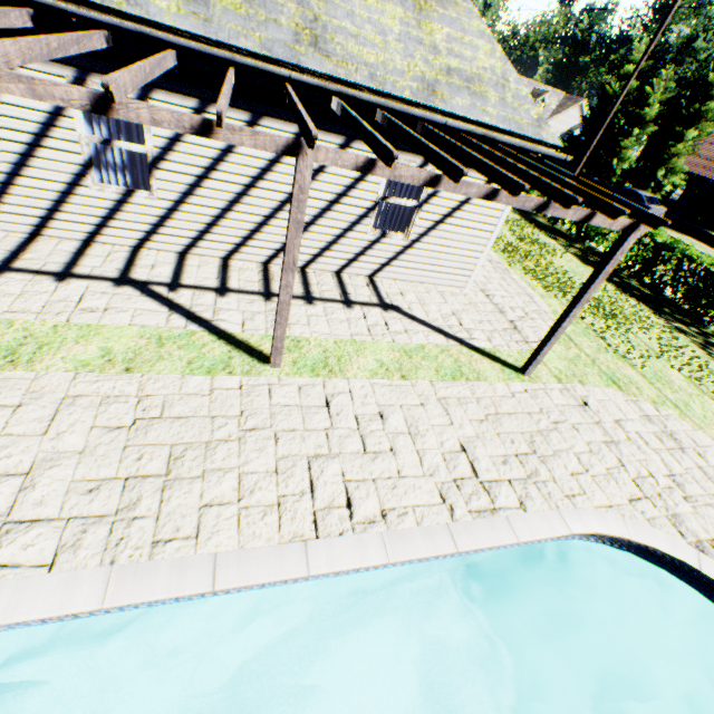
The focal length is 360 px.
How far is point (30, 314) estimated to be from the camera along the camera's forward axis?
4.97 metres

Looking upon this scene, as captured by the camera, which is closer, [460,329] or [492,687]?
[492,687]

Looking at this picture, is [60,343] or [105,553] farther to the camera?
[60,343]

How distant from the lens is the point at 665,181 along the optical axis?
28.2 meters

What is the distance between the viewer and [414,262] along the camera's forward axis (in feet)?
27.7

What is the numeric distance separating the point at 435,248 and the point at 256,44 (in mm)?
4956

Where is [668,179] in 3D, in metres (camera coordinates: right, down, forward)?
(25.18, -14.37, 28.83)

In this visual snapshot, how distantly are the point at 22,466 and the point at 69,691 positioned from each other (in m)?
2.94

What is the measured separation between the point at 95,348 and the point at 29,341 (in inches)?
29.3

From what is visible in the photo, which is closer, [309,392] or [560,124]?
[309,392]

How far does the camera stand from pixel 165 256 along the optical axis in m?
6.91

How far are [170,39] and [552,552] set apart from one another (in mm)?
8844

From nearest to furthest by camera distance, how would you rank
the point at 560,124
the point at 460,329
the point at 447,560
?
the point at 447,560
the point at 460,329
the point at 560,124

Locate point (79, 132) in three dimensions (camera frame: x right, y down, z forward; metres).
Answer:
(-4.28, -3.47, 5.52)

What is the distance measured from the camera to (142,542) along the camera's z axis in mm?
3279

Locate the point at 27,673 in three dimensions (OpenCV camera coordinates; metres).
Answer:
(-3.48, 3.33, 3.76)

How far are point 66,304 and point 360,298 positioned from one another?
16.3ft

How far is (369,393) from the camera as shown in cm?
550

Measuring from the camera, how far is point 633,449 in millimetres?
6098

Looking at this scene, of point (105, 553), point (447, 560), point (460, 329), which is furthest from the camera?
point (460, 329)

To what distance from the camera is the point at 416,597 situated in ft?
17.5

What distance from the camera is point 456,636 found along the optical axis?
589 cm

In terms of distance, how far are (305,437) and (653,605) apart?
18.6 feet
